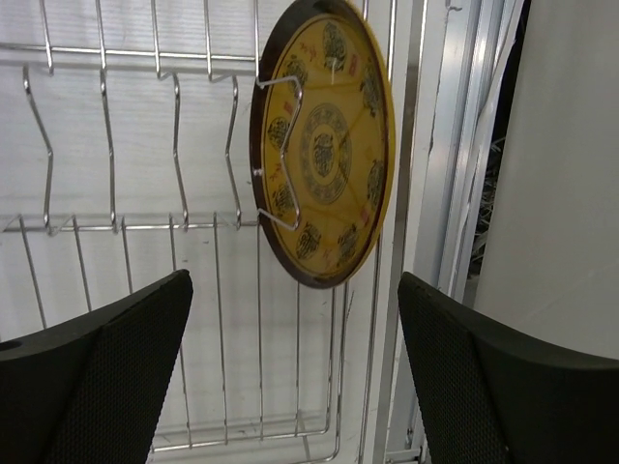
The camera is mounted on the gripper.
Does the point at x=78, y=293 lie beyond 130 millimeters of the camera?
Yep
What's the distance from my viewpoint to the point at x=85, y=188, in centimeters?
~26.6 centimeters
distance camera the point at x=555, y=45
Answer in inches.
~12.2 inches
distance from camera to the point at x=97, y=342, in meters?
~0.084 meters
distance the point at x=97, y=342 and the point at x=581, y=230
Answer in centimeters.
~32.4 centimeters
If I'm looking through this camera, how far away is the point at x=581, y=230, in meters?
~0.283 meters
